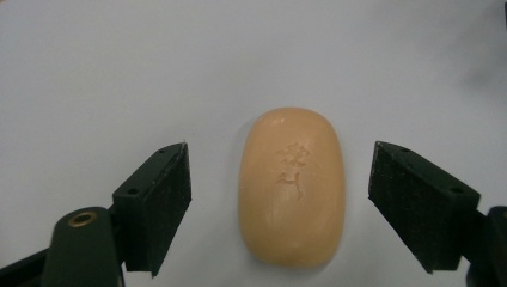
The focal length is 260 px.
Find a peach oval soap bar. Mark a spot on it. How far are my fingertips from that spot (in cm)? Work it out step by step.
Where the fingertips would meet: pixel (275, 160), depth ≈ 11.4 cm
Peach oval soap bar: pixel (292, 184), depth ≈ 13.2 cm
Forward = object depth − fingertip depth = 13.2 − 11.4 = 1.8 cm
Right of the fingertips ≈ 1.0 cm
Down from the fingertips ≈ 1.3 cm
Total distance = √(forward² + right² + down²) = √(1.8² + 1.0² + 1.3²) = 2.4 cm
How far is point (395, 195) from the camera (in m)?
0.083
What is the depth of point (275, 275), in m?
0.136
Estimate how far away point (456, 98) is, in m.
0.180
